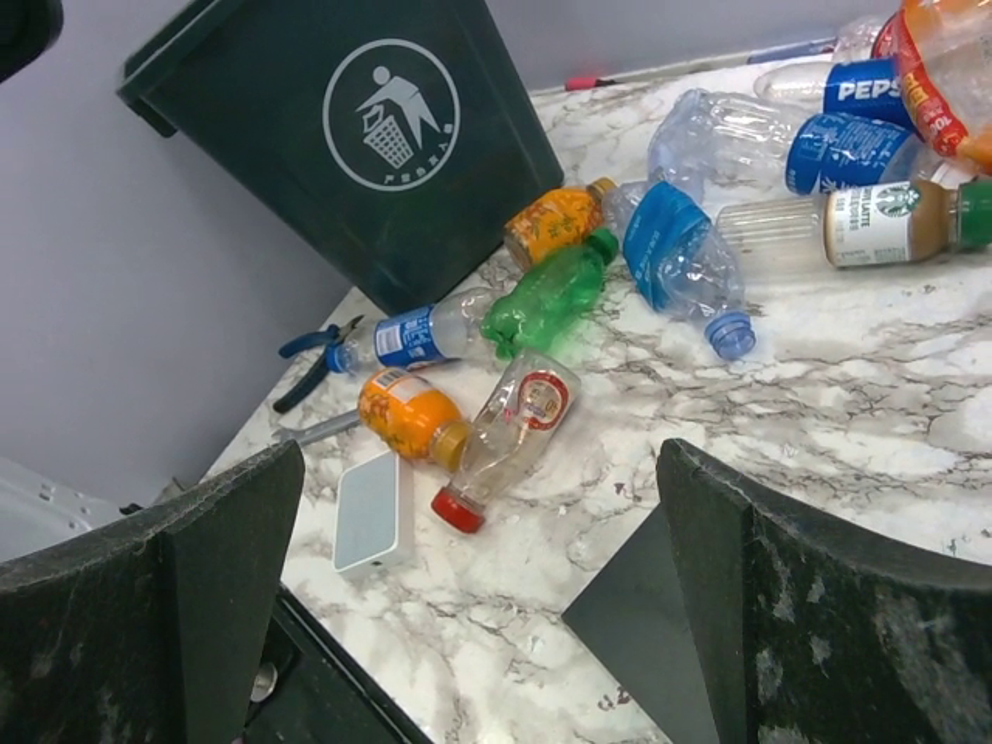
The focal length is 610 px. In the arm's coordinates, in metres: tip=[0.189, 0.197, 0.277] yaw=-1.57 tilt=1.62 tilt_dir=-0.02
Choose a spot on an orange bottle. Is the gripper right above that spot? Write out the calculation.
Orange bottle: pixel (422, 425)
Going straight down, the gripper lands at: (743, 711)
Error right in the image ≈ -0.189 m
Error up in the image ≈ 0.230 m
Image right, in the arm's axes = (cos(yaw), sin(yaw)) = (cos(-1.57), sin(-1.57)) = (0.001, -1.000)
Image up, in the arm's axes = (-sin(yaw), cos(yaw)) = (1.000, 0.001)
Move = error right × image right + error up × image up = -0.189 × (0.001, -1.000) + 0.230 × (1.000, 0.001) = (0.230, 0.189) m
Target = tip + move = (0.189, 0.197) + (0.230, 0.189) = (0.419, 0.386) m
Length of the move = √(0.230² + 0.189²) = 0.298 m
Lined up (within 0.02 m)? 0.298 ≥ 0.02, so no
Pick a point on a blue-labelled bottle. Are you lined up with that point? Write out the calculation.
Blue-labelled bottle: pixel (684, 267)
Going straight down, the gripper lands at: (743, 711)
Error right in the image ≈ 0.048 m (as if seen from straight overhead; perspective puts the point's pixel left of the landing spot)
Error up in the image ≈ 0.292 m
Image right, in the arm's axes = (cos(yaw), sin(yaw)) = (cos(-1.57), sin(-1.57)) = (0.001, -1.000)
Image up, in the arm's axes = (-sin(yaw), cos(yaw)) = (1.000, 0.001)
Move = error right × image right + error up × image up = 0.048 × (0.001, -1.000) + 0.292 × (1.000, 0.001) = (0.292, -0.048) m
Target = tip + move = (0.189, 0.197) + (0.292, -0.048) = (0.481, 0.149) m
Length of the move = √(0.292² + (-0.048)²) = 0.296 m
Lined up (within 0.02 m)? 0.296 ≥ 0.02, so no
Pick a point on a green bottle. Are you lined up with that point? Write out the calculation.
Green bottle: pixel (563, 287)
Going straight down, the gripper lands at: (743, 711)
Error right in the image ≈ -0.052 m
Error up in the image ≈ 0.328 m
Image right, in the arm's axes = (cos(yaw), sin(yaw)) = (cos(-1.57), sin(-1.57)) = (0.001, -1.000)
Image up, in the arm's axes = (-sin(yaw), cos(yaw)) = (1.000, 0.001)
Move = error right × image right + error up × image up = -0.052 × (0.001, -1.000) + 0.328 × (1.000, 0.001) = (0.328, 0.052) m
Target = tip + move = (0.189, 0.197) + (0.328, 0.052) = (0.517, 0.249) m
Length of the move = √(0.328² + 0.052²) = 0.332 m
Lined up (within 0.02 m)? 0.332 ≥ 0.02, so no
